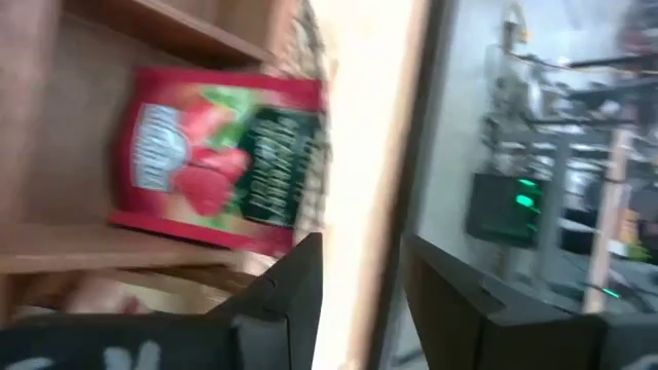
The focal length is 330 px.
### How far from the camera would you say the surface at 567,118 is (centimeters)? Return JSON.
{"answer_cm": 269.6}

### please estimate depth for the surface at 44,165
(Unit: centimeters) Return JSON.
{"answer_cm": 11.7}

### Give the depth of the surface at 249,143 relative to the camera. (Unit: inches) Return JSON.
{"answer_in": 5.0}

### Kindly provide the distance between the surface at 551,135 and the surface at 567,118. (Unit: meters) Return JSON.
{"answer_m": 0.442}

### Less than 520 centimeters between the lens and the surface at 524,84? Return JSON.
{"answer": true}

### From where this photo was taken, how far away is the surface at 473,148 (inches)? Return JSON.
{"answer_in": 93.7}

